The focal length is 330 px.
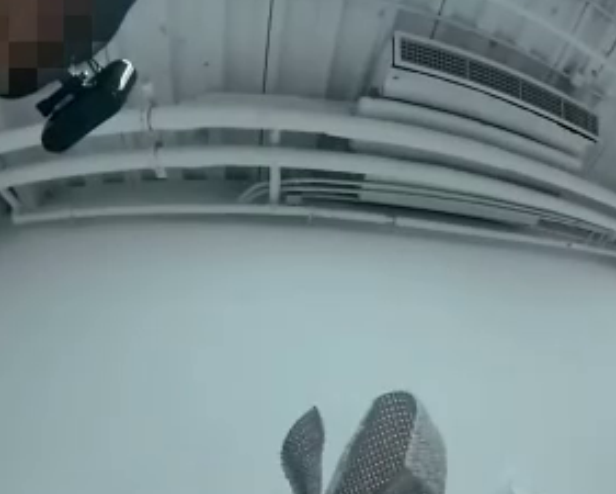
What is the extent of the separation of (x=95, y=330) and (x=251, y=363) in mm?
624

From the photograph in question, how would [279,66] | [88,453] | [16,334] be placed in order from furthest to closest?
[279,66]
[16,334]
[88,453]

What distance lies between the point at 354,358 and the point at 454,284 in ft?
2.486

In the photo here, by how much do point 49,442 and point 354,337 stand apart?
117.7 centimetres

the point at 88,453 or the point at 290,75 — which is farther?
the point at 290,75

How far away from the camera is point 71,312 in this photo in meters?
1.157

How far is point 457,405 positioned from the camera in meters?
1.127

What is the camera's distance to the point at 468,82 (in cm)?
145.9

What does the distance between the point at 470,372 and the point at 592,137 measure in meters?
1.606

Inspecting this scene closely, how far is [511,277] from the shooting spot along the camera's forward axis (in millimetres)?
1777

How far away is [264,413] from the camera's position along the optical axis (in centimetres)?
99.0

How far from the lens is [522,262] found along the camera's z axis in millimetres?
1910

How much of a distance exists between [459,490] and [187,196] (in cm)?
177.1

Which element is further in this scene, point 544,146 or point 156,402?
point 544,146

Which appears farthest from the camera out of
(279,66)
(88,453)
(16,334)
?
(279,66)

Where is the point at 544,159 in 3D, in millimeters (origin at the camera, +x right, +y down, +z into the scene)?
(1327, -576, 1727)

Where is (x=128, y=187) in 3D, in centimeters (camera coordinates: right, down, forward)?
(-94.5, -35.3, 171.1)

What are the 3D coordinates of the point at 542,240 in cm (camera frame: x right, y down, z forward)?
(153.7, -12.5, 197.8)

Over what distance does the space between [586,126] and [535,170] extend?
18.39 inches

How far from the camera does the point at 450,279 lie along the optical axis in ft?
5.407

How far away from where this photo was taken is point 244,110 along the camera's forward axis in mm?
1347

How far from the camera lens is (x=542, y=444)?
103.3 cm

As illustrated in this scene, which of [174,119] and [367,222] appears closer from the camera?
[174,119]
